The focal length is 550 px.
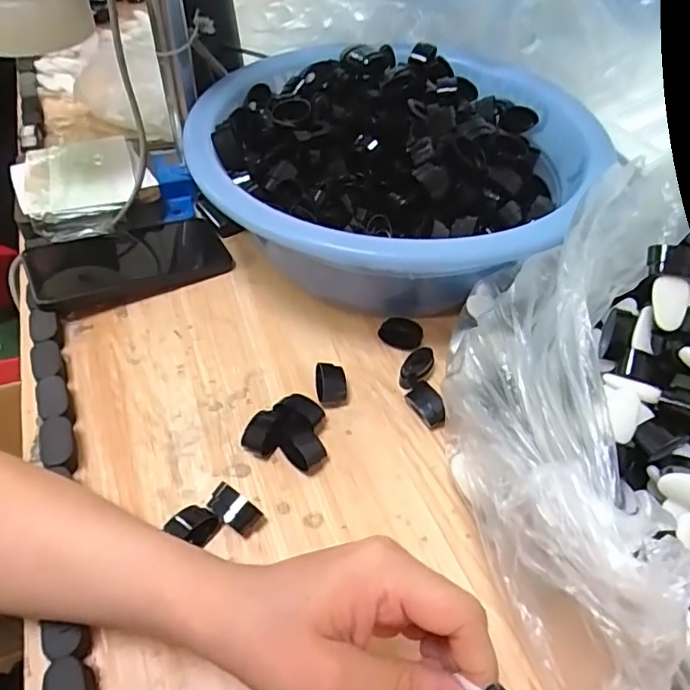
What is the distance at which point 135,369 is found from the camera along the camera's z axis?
426 mm

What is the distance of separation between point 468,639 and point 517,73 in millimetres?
557

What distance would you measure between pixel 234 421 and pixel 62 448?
11.0 cm

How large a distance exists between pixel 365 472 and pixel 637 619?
19.4cm

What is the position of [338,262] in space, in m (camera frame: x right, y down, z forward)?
(-0.004, -0.057, 0.382)

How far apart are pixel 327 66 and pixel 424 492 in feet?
1.509

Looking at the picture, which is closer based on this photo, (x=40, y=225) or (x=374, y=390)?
(x=374, y=390)

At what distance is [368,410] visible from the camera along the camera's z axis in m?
0.408

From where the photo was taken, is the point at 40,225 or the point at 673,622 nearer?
the point at 673,622

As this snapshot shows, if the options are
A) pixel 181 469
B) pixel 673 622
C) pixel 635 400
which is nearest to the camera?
pixel 673 622

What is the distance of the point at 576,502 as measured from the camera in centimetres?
21.7

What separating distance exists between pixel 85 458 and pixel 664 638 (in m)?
0.337

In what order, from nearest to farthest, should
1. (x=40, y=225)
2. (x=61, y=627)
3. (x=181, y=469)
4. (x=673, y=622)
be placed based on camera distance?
1. (x=673, y=622)
2. (x=61, y=627)
3. (x=181, y=469)
4. (x=40, y=225)

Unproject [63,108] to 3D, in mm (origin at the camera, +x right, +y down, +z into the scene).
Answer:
(-380, -320, 748)

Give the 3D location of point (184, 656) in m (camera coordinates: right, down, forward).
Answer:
(-0.084, 0.163, 0.291)

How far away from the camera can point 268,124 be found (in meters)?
0.517

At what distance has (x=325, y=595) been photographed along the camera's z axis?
0.207 meters

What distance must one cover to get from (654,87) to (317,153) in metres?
0.326

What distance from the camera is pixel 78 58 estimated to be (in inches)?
33.92

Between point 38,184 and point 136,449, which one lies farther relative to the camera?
point 38,184

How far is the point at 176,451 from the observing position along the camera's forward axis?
0.378m

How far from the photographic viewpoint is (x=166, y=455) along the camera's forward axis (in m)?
0.376

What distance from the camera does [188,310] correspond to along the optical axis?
47.2 cm
